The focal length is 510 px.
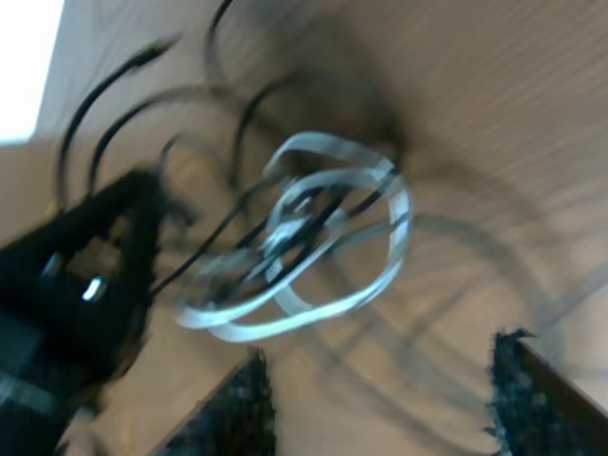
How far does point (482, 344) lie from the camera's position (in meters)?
0.270

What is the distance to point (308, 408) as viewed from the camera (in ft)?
1.428

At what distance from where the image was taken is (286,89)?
1.173 ft

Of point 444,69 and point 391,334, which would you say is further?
point 391,334

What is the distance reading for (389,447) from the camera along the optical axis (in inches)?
14.10

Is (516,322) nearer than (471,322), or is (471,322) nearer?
(516,322)

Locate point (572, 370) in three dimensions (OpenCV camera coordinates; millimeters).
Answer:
(128, 69, 230)

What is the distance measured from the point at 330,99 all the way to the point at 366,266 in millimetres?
111

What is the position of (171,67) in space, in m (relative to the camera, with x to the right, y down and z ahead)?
(-0.124, -0.152, 0.492)

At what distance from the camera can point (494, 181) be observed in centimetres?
24.0

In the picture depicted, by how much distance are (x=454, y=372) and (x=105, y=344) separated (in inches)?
7.36

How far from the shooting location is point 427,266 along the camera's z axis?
0.290m

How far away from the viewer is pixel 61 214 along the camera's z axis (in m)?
0.241

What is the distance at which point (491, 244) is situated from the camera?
25.0cm

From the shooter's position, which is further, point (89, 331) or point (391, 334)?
point (391, 334)

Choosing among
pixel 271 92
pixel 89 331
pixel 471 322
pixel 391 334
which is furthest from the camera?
pixel 271 92

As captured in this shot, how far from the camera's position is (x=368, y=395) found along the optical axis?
36.4 centimetres

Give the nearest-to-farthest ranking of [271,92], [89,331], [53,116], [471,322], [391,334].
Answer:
[89,331], [471,322], [391,334], [271,92], [53,116]

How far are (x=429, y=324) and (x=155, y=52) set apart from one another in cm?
38.5

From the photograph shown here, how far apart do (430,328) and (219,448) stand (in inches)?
9.64

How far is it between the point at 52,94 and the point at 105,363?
74.9 centimetres

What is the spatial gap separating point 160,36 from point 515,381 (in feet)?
1.632

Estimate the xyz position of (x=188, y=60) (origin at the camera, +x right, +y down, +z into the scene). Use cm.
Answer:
(-10.2, -15.1, 46.3)
